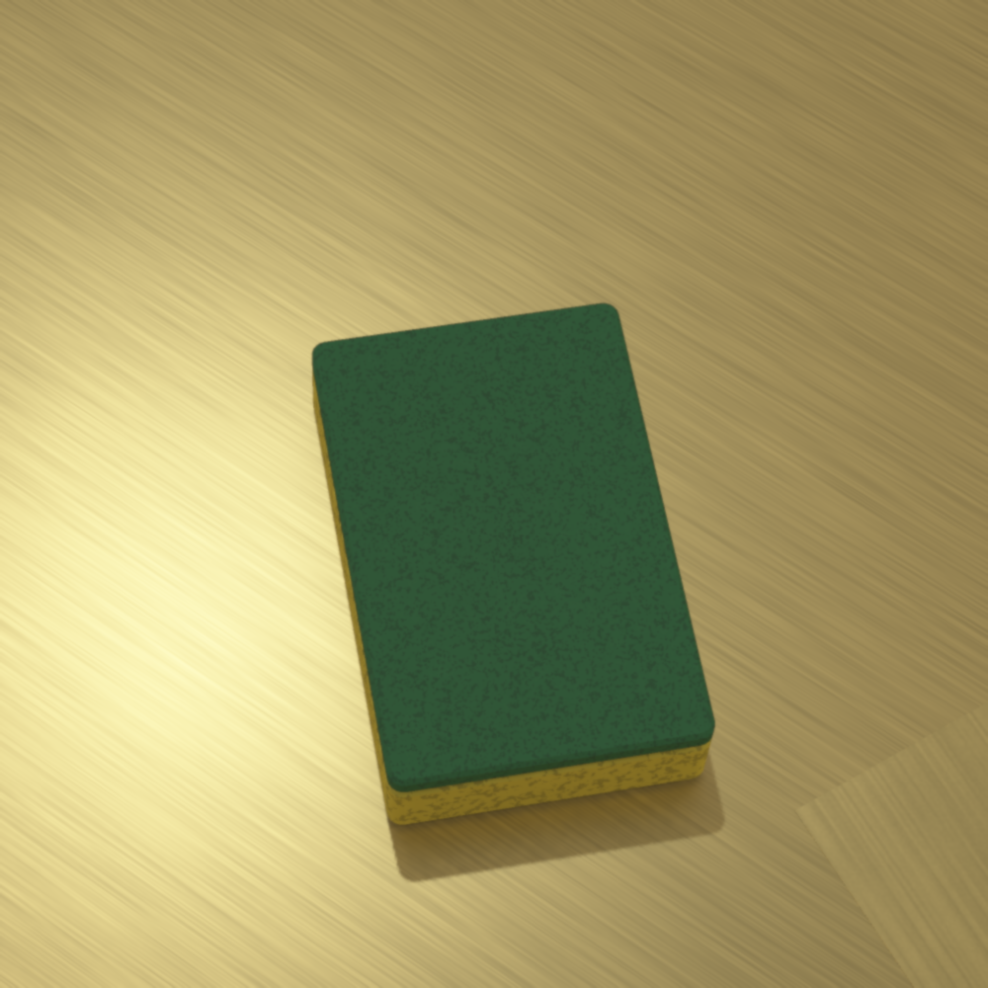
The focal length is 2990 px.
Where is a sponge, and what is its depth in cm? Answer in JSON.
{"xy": [508, 564], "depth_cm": 67.9}
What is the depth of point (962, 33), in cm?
78.4
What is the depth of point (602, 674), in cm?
66.7
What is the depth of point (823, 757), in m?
0.689
